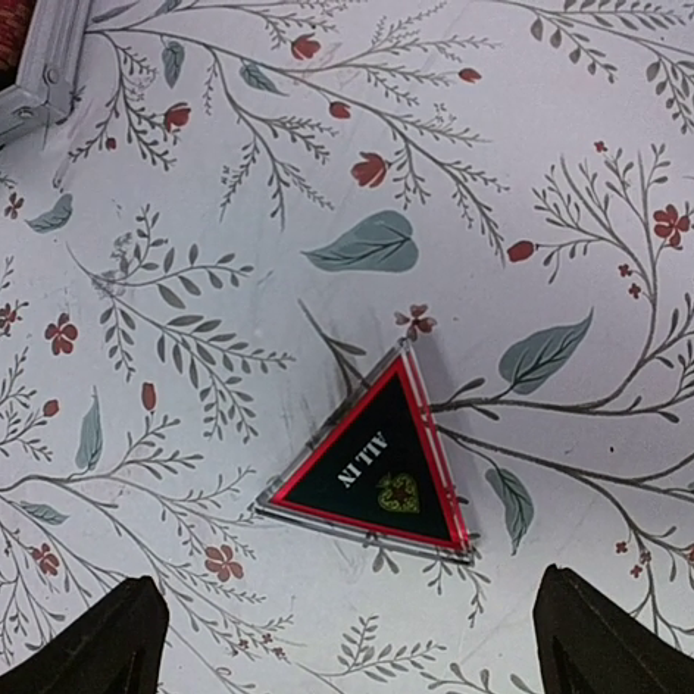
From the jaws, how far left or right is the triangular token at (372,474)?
0.8 centimetres right
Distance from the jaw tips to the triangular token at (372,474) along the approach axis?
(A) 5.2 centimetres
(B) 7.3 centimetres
(A)
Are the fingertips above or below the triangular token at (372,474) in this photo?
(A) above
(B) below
(B)
